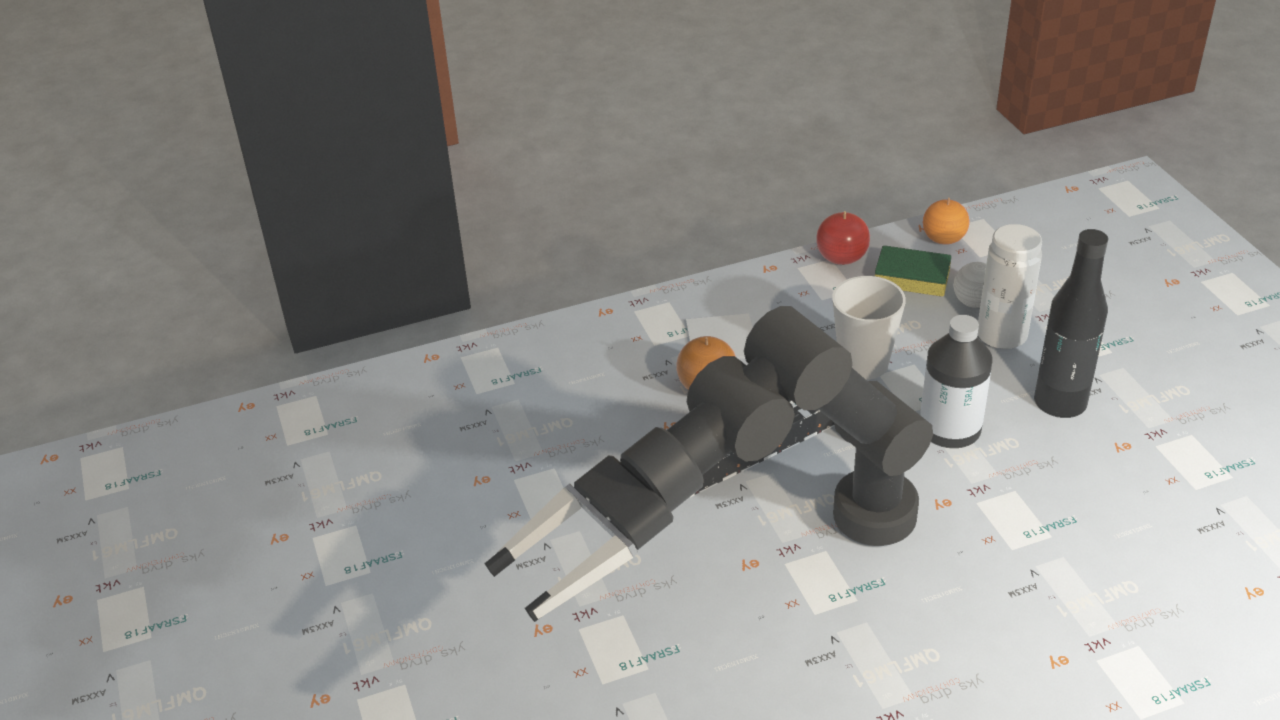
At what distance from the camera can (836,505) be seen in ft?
5.046

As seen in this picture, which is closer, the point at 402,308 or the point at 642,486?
the point at 642,486

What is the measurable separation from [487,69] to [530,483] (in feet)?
7.870

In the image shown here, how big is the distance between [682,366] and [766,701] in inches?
17.27

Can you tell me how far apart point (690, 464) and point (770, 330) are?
0.142 meters

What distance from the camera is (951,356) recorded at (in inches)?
61.83

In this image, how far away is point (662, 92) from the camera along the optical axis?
371.0 cm

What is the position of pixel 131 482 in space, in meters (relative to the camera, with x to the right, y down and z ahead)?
(-0.569, 0.137, 1.647)

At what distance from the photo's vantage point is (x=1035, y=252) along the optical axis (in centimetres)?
166.9

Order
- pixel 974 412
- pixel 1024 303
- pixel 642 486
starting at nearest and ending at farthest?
pixel 642 486, pixel 974 412, pixel 1024 303

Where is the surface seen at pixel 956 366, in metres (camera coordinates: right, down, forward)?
(0.337, 0.007, 1.569)

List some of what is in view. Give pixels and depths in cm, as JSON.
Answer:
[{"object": "cup", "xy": [865, 333], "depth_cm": 167.1}, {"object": "ball", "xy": [970, 283], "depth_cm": 178.5}]

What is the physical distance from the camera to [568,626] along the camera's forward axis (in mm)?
1469

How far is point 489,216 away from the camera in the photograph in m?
3.331

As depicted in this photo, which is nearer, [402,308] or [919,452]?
[919,452]

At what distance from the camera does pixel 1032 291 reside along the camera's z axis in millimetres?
1706

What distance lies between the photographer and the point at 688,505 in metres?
1.588

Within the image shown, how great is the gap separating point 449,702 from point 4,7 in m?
3.503
